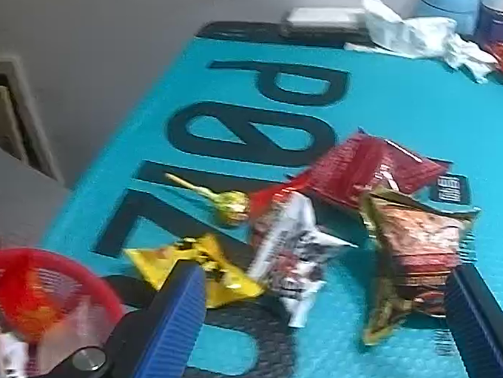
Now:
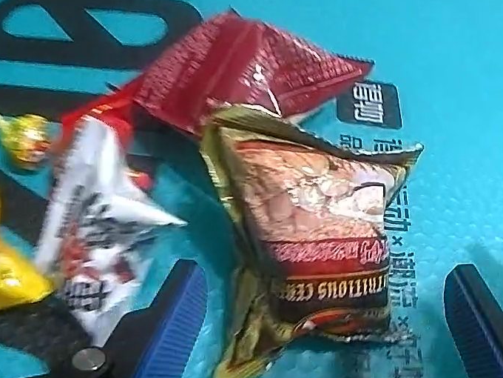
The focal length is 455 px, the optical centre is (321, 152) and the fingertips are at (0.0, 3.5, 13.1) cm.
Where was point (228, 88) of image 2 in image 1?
[368, 179]
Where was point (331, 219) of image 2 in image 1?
[431, 244]
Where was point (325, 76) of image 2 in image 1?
[422, 171]
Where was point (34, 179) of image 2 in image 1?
[237, 231]
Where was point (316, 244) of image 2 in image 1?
[423, 256]
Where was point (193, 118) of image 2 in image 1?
[346, 196]
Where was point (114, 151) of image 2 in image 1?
[310, 210]
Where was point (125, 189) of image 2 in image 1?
[320, 229]
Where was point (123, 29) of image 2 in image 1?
[281, 138]
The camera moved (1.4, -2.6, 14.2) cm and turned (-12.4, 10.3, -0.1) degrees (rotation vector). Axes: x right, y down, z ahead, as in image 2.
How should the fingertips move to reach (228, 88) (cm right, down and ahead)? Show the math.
Same point in image 1: (368, 179)
Lens distortion: small
Without the rotation = (368, 179) rotated by (12.4, -10.3, 0.1) degrees = (286, 80)
Disparity in x = 286 - 228 = 58 px
Pixels from centre = 286 - 321 = -35 px
Depth = (focal length * move right - pixels from centre * move ahead) / disparity = (455 * 1.4 - (-35) * 14.2) / 58 = (637 - (-497)) / 58 = 1134 / 58 = 19.6 cm
Right of the camera = (x - centre x) * depth / focal length = (228 - 321) * 19.6 / 455 = -4.0 cm
Down from the camera = (y - centre y) * depth / focal length = (88 - 152) * 19.6 / 455 = -2.8 cm
Offset = (right, down, depth) - fingertips = (-4.0, -2.8, 19.6) - (0.0, 3.5, 13.1) = (-4.0, -6.3, 6.5) cm
Is that point where the fingertips would close? no
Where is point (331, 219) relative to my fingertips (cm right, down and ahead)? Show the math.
Same point in image 1: (431, 244)
Lens distortion: small
Without the rotation = (431, 244) rotated by (12.4, -10.3, 0.1) degrees = (346, 143)
Disparity in y = 143 - 219 = -76 px
Pixels from centre = 143 - 152 = -9 px
Depth = (focal length * move down - pixels from centre * move ahead) / disparity = (455 * (-2.6) - (-9) * 14.2) / (-76) = (-1183 - (-127.8)) / (-76) = -1055.2 / (-76) = 13.9 cm
Right of the camera = (x - centre x) * depth / focal length = (331 - 321) * 13.9 / 455 = 0.3 cm
Down from the camera = (y - centre y) * depth / focal length = (219 - 152) * 13.9 / 455 = 2.0 cm
Offset = (right, down, depth) - fingertips = (0.3, 2.0, 13.9) - (0.0, 3.5, 13.1) = (0.3, -1.5, 0.8) cm
Is that point where the fingertips would close? maybe
